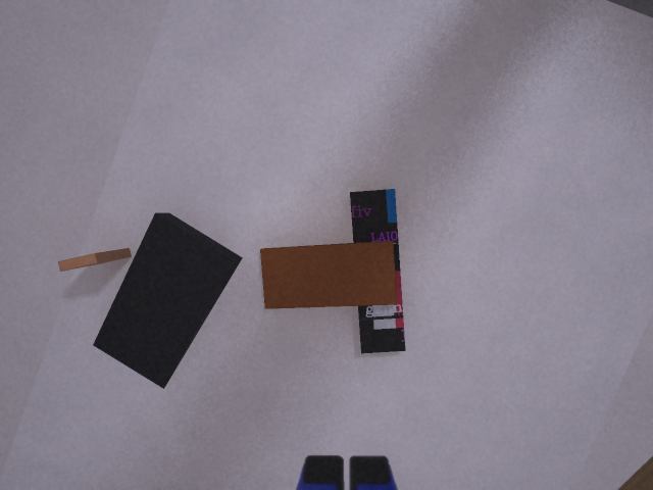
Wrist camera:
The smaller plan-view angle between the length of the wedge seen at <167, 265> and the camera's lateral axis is 59 deg.
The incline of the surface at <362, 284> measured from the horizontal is 10 deg.
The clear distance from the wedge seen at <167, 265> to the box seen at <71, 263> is 0.8 centimetres.
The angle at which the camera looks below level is 86 deg.
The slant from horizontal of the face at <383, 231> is 0 deg.
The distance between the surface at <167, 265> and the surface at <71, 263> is 6.4 centimetres.
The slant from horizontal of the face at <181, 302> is 14 deg.
